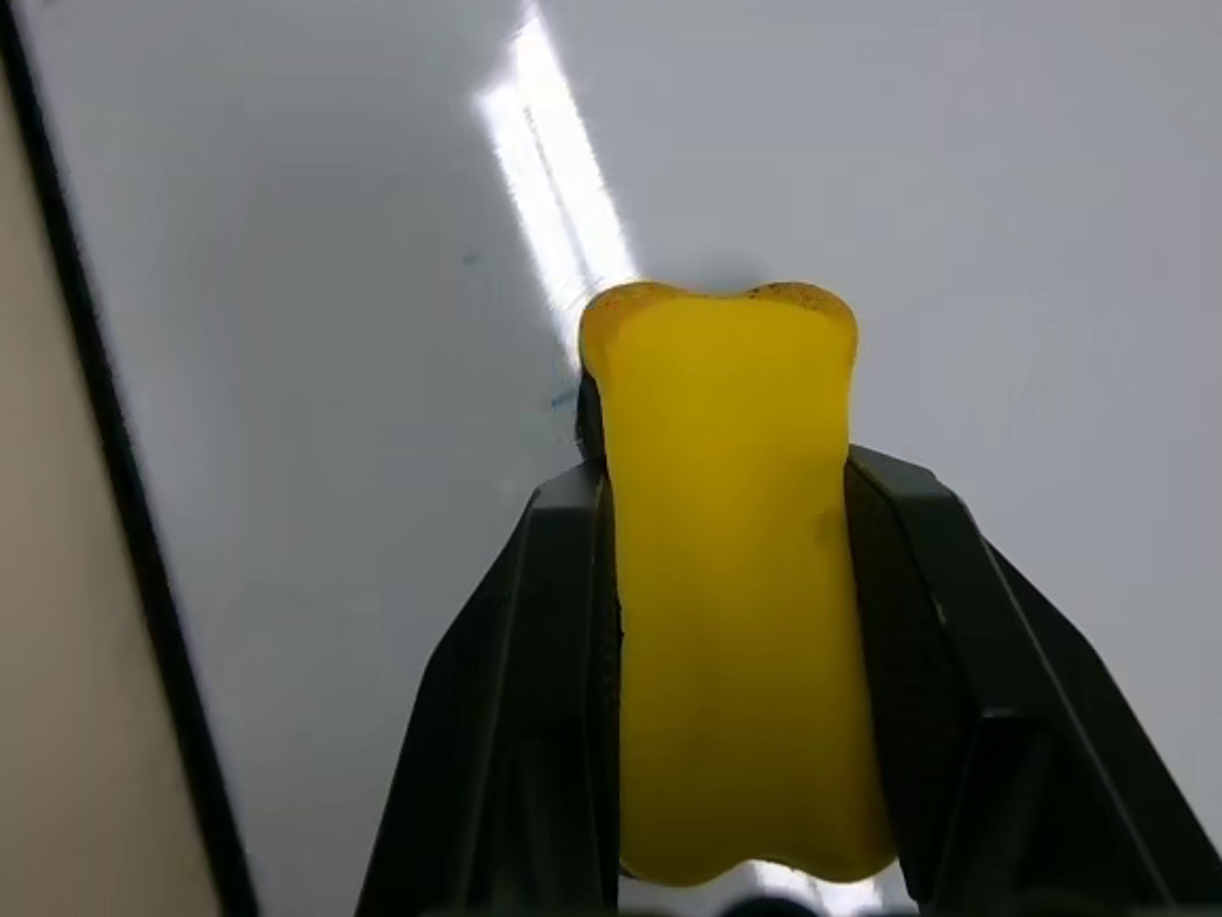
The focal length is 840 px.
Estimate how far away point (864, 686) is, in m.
0.08
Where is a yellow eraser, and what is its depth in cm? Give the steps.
Pixel: (730, 603)
Opposite edges: (715, 294), (756, 857)
Span in pixels = sqrt((756 - 715)^2 + (857 - 294)^2) = 564 px
Real span: about 5.9 cm
Distance from the camera = focal length * real span / span in pixels = 840 * 5.9 / 564 = 8.8 cm
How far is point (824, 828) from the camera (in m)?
0.08
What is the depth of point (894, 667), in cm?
7.5
